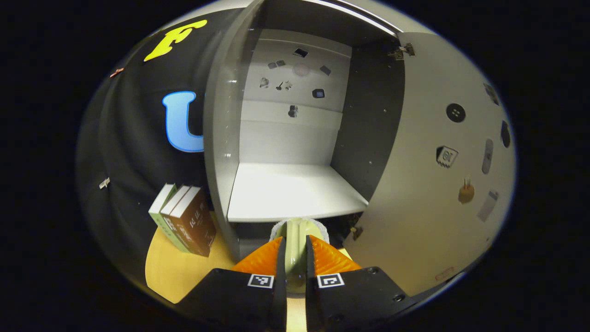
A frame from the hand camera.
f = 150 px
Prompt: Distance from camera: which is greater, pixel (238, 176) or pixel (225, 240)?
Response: pixel (238, 176)

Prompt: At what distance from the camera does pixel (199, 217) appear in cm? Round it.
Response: 37 centimeters

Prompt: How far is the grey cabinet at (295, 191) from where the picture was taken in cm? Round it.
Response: 38 centimeters

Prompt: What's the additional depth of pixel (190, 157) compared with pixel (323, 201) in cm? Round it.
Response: 20 centimeters

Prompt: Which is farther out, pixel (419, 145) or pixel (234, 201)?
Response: pixel (234, 201)

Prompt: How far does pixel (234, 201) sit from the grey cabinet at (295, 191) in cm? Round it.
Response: 16 centimeters

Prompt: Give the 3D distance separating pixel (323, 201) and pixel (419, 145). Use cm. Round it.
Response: 26 centimeters

